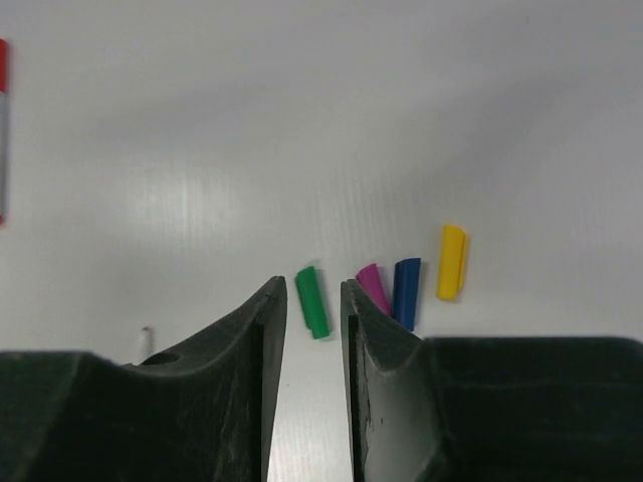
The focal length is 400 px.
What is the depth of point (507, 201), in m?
0.226
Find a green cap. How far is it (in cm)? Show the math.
Position in the image: (306, 283)
Edges: (303, 269), (320, 337)
Size in the image = sqrt((320 - 303)^2 + (337 - 269)^2) = 70 px
Real size: about 4.1 cm
Distance from the camera = focal length * real size / size in the image = 400 * 4.1 / 70 = 23.4 cm
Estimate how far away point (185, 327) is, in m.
0.249
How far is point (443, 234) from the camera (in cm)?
22.3
